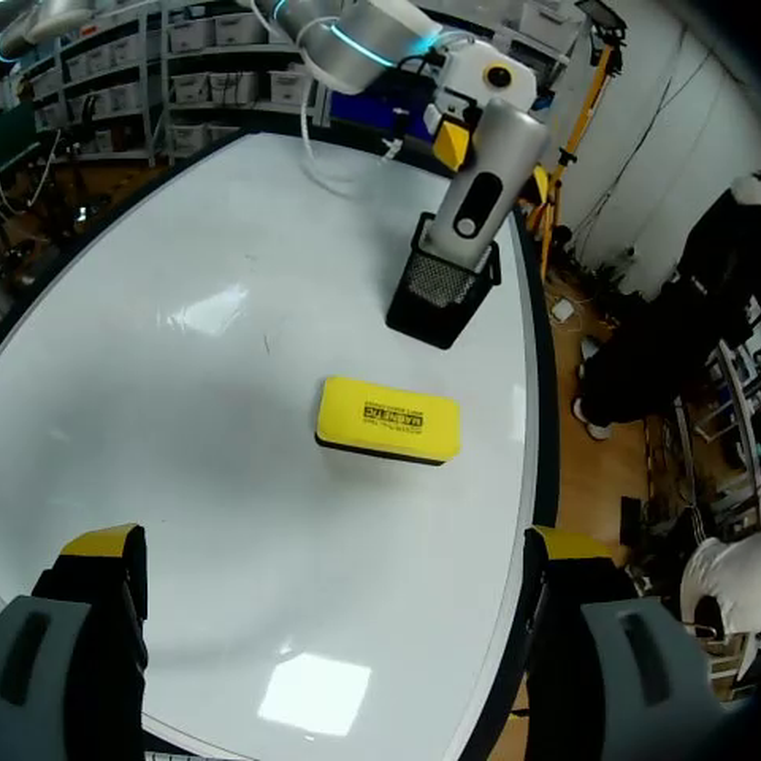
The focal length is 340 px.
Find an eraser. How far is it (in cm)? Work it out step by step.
Location: (389, 419)
Opposite edges: (384, 455), (395, 389)
Apparent size = √((395 - 384)² + (455 - 389)²) = 67 px
Physical size ≈ 5.1 cm
Distance from the camera = focal length × physical size / apparent size = 340 × 5.1 / 67 = 25.9 cm
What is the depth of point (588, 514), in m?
1.061
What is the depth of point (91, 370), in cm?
25.3
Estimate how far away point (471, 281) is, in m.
0.240
